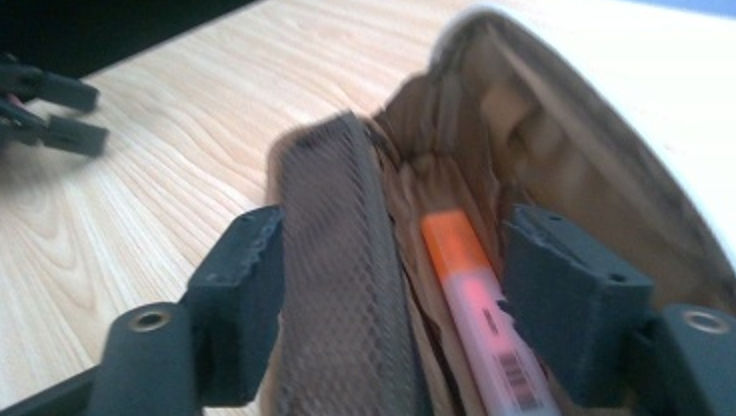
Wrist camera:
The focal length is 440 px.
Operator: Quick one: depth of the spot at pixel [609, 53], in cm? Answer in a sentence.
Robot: Relative to the camera, the spot at pixel [609, 53] sits at a depth of 35.2 centimeters.
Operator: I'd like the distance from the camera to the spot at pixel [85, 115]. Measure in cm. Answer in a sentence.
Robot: The camera is separated from the spot at pixel [85, 115] by 38.8 centimeters.
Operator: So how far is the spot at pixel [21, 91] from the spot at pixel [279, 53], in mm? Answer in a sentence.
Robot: In the real scene, the spot at pixel [21, 91] and the spot at pixel [279, 53] are separated by 219 millimeters, point to point.
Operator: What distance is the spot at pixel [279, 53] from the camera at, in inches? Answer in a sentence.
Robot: The range from the camera to the spot at pixel [279, 53] is 16.8 inches.
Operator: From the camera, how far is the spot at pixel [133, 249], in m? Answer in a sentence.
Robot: The distance from the camera to the spot at pixel [133, 249] is 0.260 meters.
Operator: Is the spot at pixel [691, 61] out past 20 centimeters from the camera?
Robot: yes
